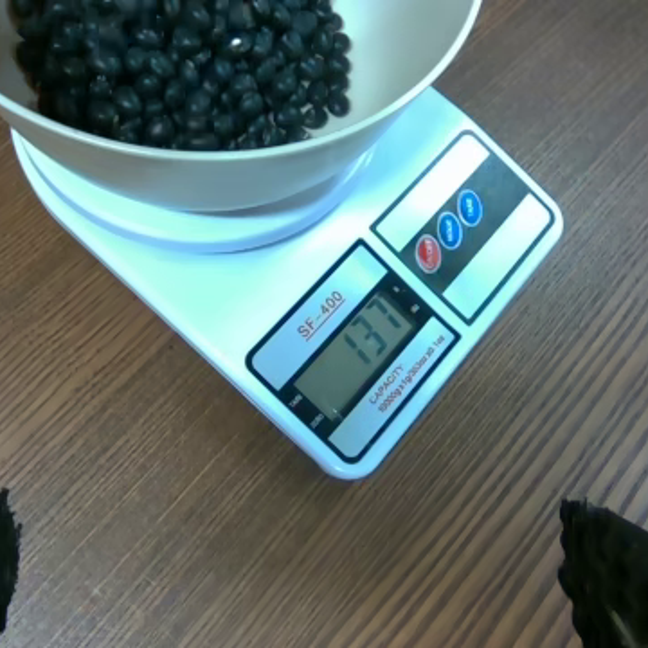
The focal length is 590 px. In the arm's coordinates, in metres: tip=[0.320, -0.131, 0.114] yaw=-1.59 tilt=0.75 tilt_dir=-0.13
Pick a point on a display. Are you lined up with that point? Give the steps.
Display: pixel (359, 351)
Spot straight below the gripper: (265, 512)
Error right in the image ≈ 0.033 m
Error up in the image ≈ 0.059 m
Image right, in the arm's axes = (cos(yaw), sin(yaw)) = (cos(-1.59), sin(-1.59)) = (-0.019, -1.000)
Image up, in the arm's axes = (-sin(yaw), cos(yaw)) = (1.000, -0.019)
Move = error right × image right + error up × image up = 0.033 × (-0.019, -1.000) + 0.059 × (1.000, -0.019) = (0.058, -0.034) m
Goal = tip + move = (0.320, -0.131) + (0.058, -0.034) = (0.378, -0.165) m
Distance to move = √(0.058² + (-0.034)²) = 0.067 m
Lined up (within 0.02 m)? 0.067 ≥ 0.02, so no
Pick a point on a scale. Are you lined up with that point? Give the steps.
Scale: pixel (445, 306)
Spot straight below the gripper: (265, 512)
Error right in the image ≈ 0.069 m
Error up in the image ≈ 0.078 m
Image right, in the arm's axes = (cos(yaw), sin(yaw)) = (cos(-1.59), sin(-1.59)) = (-0.019, -1.000)
Image up, in the arm's axes = (-sin(yaw), cos(yaw)) = (1.000, -0.019)
Move = error right × image right + error up × image up = 0.069 × (-0.019, -1.000) + 0.078 × (1.000, -0.019) = (0.077, -0.070) m
Goal = tip + move = (0.320, -0.131) + (0.077, -0.070) = (0.397, -0.201) m
Distance to move = √(0.077² + (-0.070)²) = 0.104 m
Lined up (within 0.02 m)? 0.104 ≥ 0.02, so no
